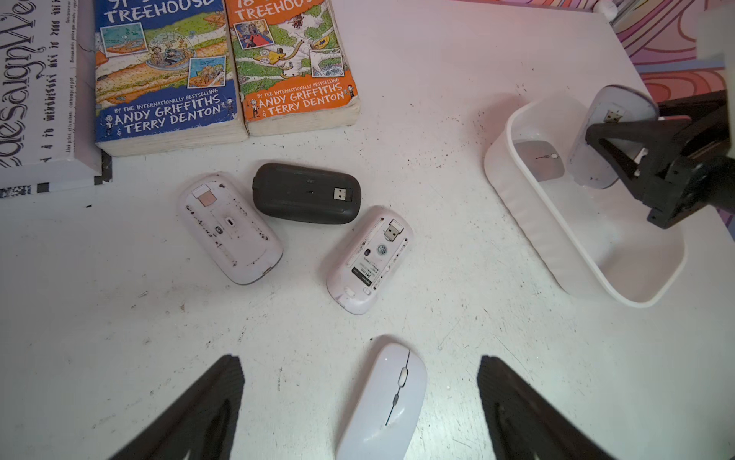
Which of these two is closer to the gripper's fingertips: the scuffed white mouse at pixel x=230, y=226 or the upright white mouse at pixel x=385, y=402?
The upright white mouse
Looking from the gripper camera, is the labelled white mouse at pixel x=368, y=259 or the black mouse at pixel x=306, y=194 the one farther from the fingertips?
The black mouse
